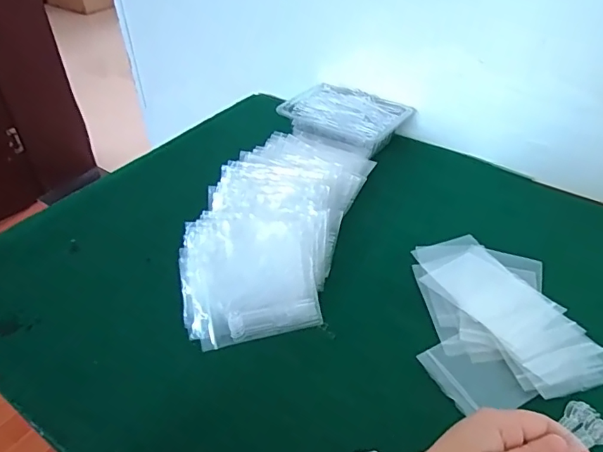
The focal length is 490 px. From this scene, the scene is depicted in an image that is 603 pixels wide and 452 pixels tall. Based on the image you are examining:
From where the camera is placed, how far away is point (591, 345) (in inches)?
17.62

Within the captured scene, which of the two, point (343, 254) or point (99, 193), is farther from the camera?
point (343, 254)

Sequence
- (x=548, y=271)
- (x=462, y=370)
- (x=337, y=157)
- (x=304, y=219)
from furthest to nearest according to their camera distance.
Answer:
(x=548, y=271), (x=337, y=157), (x=304, y=219), (x=462, y=370)

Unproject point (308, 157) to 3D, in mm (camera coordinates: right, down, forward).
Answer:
(8, -86, 605)

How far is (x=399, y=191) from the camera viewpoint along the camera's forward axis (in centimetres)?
90.4

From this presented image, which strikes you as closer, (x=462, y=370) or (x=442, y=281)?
(x=462, y=370)

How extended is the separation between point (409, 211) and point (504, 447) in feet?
2.05

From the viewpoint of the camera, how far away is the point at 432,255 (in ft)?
1.83

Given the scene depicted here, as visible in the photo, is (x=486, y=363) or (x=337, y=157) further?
(x=337, y=157)

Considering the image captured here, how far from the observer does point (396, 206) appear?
2.969 ft

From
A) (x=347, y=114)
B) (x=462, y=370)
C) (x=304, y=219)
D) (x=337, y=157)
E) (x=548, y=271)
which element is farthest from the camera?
(x=548, y=271)

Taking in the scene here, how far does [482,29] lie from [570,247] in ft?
1.35

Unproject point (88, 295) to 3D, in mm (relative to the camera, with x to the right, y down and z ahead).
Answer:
(-294, 97, 672)

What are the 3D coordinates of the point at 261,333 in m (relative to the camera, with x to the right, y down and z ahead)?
(-0.040, 0.107, 0.484)

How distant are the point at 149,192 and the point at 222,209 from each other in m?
0.23

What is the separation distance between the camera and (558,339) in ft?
1.47

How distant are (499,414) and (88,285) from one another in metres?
0.55

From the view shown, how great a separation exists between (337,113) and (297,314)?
1.139 ft

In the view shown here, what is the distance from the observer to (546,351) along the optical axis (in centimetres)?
43.9

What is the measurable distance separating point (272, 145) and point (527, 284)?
0.34m

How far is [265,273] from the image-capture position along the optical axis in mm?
484

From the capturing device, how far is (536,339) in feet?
1.47

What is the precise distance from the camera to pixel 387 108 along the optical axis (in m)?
0.72
